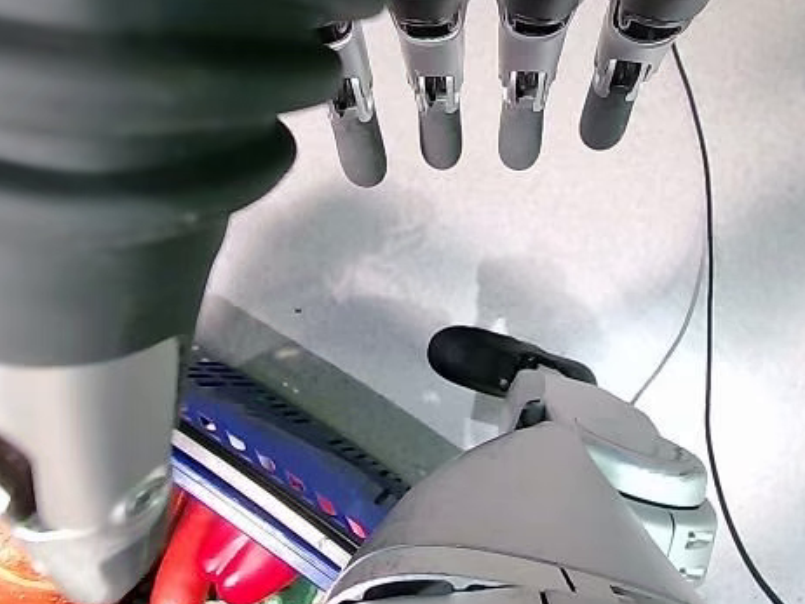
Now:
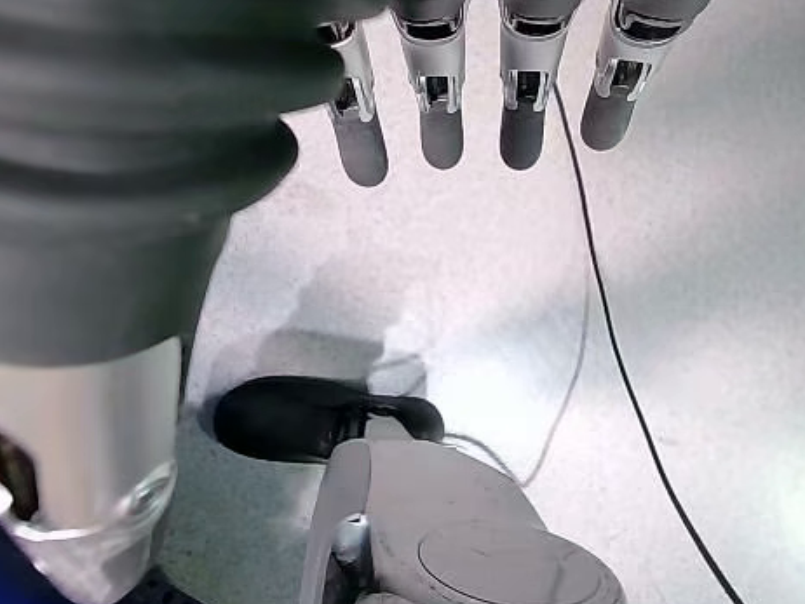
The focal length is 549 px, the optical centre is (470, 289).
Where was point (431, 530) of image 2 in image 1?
[578, 425]
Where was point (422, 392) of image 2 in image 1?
[582, 353]
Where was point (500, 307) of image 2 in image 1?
[647, 278]
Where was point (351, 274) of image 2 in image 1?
[517, 259]
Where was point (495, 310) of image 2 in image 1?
[643, 281]
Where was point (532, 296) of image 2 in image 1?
[676, 267]
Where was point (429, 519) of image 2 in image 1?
[578, 420]
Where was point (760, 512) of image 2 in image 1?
out of view
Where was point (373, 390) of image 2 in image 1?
[541, 353]
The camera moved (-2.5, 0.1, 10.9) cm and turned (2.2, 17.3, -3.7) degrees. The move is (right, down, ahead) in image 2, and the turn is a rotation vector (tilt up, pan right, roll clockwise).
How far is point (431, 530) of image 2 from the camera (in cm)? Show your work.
Same point in image 1: (578, 425)
Lens distortion: small
With the camera's turn undone = (578, 425) rotated by (-2.2, -17.3, 3.7) degrees = (401, 447)
Disparity in y = 447 − 530 = -83 px
Pixels from centre = 447 − 289 = 158 px
Depth = (focal length × move down − pixels from centre × move ahead) / disparity = (549 × 0.1 − 158 × 10.9) / (-83) = (54.9 − 1722.2) / (-83) = -1667.3 / (-83) = 20.1 cm
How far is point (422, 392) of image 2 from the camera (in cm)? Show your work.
Same point in image 1: (582, 353)
Lens distortion: small
With the camera's turn undone = (582, 353) rotated by (-2.2, -17.3, 3.7) degrees = (410, 375)
Disparity in y = 375 − 392 = -17 px
Pixels from centre = 375 − 289 = 86 px
Depth = (focal length × move down − pixels from centre × move ahead) / disparity = (549 × 0.1 − 86 × 10.9) / (-17) = (54.9 − 937.4) / (-17) = -882.5 / (-17) = 51.9 cm
